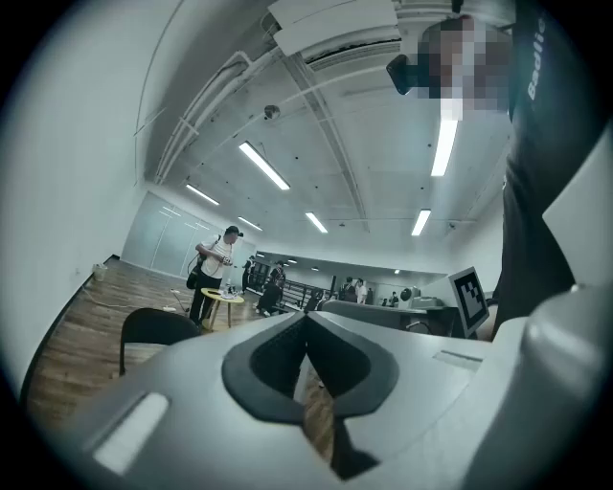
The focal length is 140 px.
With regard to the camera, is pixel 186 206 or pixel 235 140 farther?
pixel 186 206

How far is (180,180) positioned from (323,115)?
4865mm

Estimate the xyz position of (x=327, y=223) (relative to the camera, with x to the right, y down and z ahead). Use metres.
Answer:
(0.793, -0.622, 5.075)

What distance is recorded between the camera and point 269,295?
329.4 centimetres

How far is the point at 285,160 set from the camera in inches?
113.83

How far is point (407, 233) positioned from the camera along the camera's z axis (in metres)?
4.02

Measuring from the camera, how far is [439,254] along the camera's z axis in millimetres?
3533

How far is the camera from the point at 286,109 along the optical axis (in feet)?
5.85

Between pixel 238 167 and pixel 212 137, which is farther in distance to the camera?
pixel 238 167

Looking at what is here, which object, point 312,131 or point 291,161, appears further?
point 291,161

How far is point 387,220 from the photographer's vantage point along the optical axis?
12.385 feet

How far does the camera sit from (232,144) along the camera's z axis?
2.67 meters

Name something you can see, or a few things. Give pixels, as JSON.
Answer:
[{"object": "dark curve", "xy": [154, 328]}]

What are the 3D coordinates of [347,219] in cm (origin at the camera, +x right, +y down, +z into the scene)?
(133.7, -67.3, 443.5)

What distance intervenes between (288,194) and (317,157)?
1692 mm

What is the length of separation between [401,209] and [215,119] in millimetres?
4565

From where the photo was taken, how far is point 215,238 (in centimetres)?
189.9

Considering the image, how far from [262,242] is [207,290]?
434.5cm
